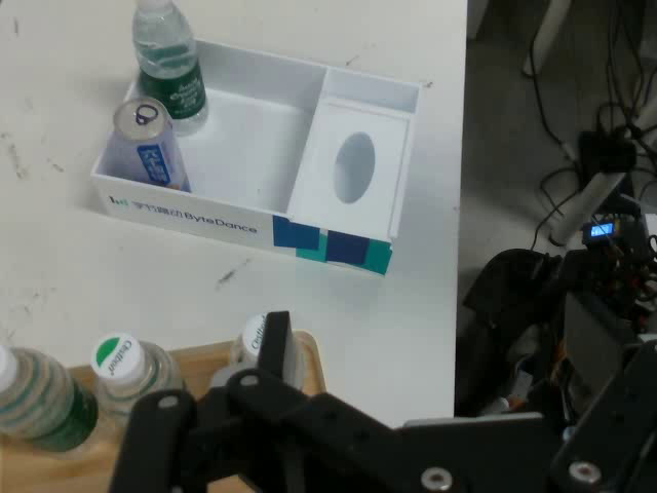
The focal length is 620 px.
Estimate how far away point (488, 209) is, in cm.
153.1
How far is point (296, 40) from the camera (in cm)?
78.9
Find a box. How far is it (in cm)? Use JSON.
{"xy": [185, 211], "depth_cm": 62.7}
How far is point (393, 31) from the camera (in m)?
0.811
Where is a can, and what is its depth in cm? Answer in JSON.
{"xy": [151, 144], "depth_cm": 55.6}
